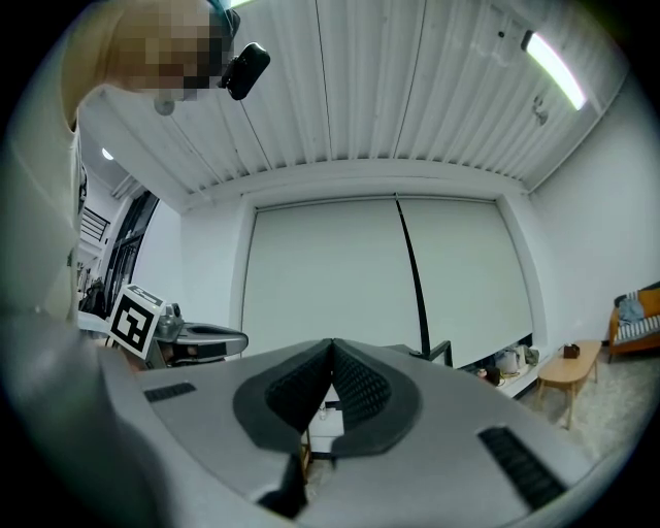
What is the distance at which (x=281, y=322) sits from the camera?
56.21 inches

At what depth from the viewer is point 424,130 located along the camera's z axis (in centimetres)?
124.0

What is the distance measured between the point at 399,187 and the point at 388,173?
8.44 inches

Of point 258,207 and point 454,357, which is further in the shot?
point 258,207

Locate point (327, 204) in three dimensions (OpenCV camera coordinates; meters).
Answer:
(-0.052, -0.714, 1.830)

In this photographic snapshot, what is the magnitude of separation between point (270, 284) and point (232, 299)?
16.40 inches

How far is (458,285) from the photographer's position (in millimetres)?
1403

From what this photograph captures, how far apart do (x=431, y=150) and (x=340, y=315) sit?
2.17 meters

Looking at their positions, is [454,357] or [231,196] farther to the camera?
[231,196]

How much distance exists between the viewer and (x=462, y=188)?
5.302 feet

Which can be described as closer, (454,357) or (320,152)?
(454,357)

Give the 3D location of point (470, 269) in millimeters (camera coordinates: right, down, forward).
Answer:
(1598, 74, 1446)

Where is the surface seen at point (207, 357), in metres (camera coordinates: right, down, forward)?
(-0.168, 0.127, 0.159)

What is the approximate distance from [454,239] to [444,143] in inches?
46.45

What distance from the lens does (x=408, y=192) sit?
176.0 cm

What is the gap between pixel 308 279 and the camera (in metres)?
1.55

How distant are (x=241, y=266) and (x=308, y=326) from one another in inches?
37.80

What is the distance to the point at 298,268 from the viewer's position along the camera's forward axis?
1.59m

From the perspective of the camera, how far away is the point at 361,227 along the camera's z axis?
1.71m

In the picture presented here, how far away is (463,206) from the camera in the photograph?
1725 millimetres

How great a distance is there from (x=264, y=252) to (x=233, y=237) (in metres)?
0.39
